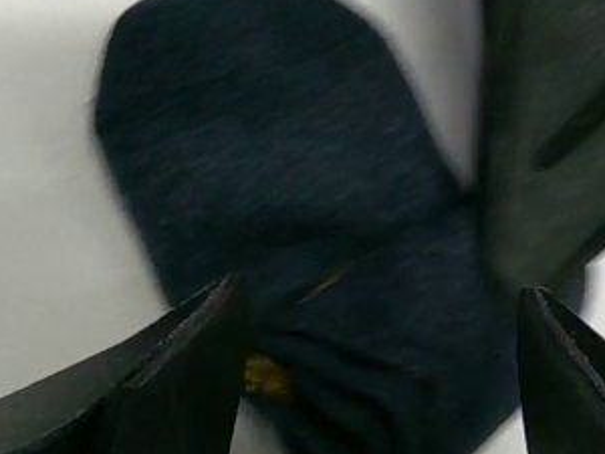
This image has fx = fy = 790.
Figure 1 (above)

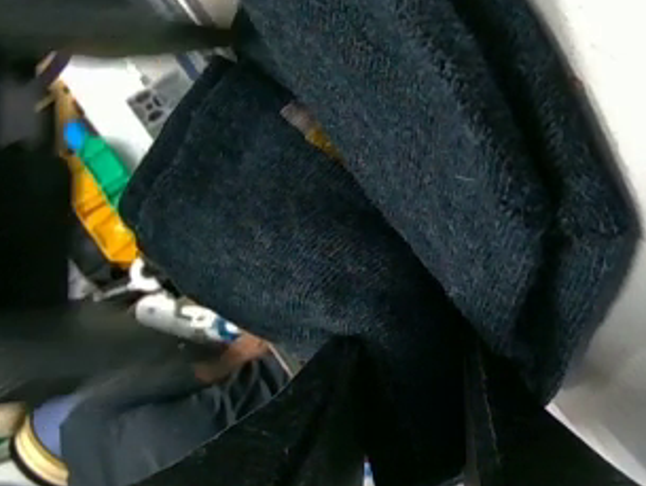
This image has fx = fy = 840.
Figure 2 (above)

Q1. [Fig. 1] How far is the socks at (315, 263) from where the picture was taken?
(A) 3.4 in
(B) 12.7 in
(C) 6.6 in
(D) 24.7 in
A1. (C)

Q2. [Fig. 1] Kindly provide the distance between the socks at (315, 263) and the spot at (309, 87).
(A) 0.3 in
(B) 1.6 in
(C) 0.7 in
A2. (B)

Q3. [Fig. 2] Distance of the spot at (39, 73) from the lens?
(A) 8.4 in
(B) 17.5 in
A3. (A)

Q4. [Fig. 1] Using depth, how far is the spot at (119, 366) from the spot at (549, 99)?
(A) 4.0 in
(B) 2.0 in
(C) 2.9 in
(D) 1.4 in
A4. (A)

